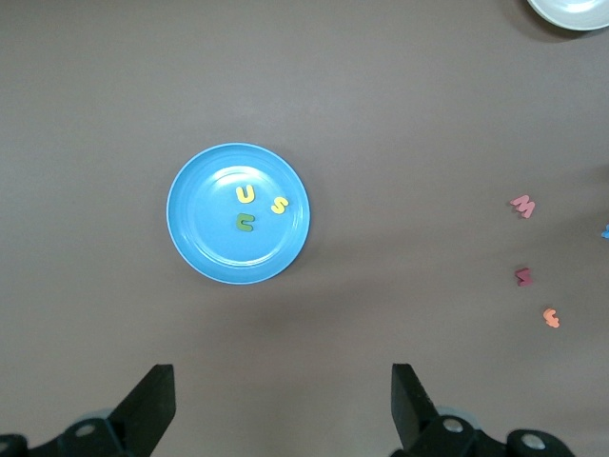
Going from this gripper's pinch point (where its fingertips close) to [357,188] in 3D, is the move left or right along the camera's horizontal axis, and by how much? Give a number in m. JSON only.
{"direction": "right", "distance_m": 0.083}

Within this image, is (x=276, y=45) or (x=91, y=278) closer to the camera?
(x=276, y=45)

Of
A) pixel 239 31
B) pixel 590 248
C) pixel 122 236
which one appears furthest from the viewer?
pixel 590 248

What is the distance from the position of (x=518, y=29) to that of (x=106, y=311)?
722mm

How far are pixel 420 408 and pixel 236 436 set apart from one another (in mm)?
570

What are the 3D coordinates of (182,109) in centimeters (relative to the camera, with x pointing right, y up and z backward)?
(-17.3, 17.1, -50.8)

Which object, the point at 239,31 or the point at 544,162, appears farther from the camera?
the point at 544,162

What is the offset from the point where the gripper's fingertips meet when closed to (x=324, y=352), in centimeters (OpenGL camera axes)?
(3.8, -12.5, -41.1)

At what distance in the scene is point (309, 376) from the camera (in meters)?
0.581

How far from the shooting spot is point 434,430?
4.04 inches

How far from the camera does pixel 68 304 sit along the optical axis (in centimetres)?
54.5

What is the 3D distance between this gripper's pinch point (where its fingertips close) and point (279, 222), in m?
0.376

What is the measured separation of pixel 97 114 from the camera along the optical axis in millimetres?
504

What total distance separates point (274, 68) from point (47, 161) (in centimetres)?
34.3

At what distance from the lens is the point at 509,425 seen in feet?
2.008

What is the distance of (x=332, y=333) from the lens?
571 millimetres

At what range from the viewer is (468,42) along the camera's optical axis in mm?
512

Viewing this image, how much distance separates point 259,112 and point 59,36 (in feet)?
0.918

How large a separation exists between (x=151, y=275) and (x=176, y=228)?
0.289 ft

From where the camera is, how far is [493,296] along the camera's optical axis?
574 mm

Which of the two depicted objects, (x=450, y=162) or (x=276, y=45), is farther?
(x=450, y=162)

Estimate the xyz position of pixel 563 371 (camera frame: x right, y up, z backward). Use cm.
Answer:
(42.1, -22.9, -60.1)

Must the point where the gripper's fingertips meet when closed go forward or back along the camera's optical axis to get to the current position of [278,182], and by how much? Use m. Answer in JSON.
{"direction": "forward", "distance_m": 0.357}

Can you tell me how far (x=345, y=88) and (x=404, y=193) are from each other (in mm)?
172

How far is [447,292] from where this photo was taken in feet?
1.868

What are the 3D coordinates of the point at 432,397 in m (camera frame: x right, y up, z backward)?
(0.204, -0.268, -0.597)

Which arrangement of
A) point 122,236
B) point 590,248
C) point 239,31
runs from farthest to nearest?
point 590,248 → point 122,236 → point 239,31
